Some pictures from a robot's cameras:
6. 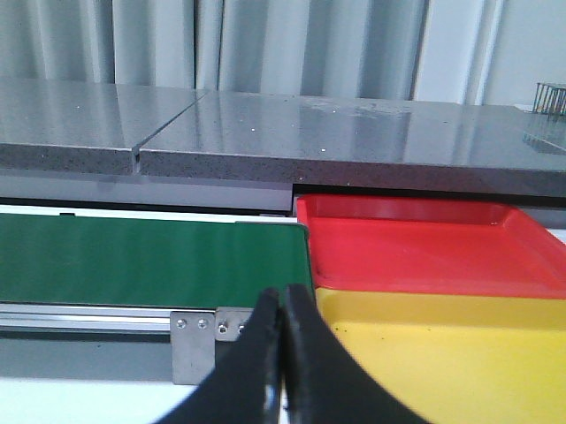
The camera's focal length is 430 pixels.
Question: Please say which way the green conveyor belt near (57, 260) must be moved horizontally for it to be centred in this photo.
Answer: right

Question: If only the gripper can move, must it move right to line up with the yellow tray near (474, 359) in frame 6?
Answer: yes

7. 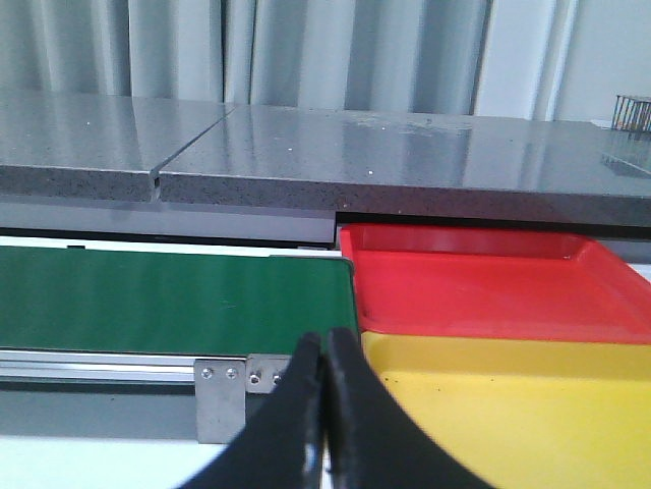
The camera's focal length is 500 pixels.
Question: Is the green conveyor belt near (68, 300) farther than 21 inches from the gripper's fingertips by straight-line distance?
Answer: no

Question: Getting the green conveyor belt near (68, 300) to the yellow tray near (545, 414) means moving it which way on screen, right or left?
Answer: right

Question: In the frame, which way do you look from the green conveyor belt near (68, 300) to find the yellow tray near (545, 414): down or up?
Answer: down

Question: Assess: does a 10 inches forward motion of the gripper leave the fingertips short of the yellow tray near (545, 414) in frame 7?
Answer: no

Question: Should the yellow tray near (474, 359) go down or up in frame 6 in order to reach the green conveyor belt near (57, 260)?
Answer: up

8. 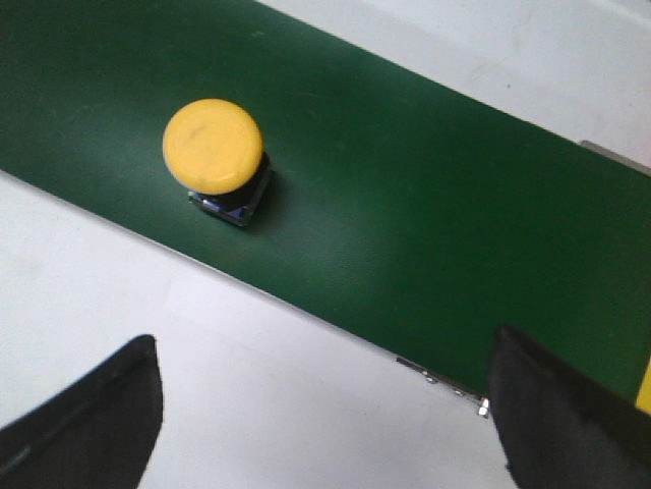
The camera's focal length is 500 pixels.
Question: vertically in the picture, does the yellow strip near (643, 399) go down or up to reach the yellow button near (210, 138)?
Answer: up

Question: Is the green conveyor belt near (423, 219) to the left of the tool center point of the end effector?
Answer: no

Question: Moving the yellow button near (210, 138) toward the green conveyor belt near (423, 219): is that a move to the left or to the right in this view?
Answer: right

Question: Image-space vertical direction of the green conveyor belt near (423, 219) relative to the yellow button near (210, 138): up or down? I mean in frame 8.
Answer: down

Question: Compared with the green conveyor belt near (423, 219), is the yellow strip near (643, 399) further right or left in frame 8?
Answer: right

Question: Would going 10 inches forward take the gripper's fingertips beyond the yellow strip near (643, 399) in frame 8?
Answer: yes

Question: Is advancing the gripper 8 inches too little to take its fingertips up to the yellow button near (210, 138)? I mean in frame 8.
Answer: no

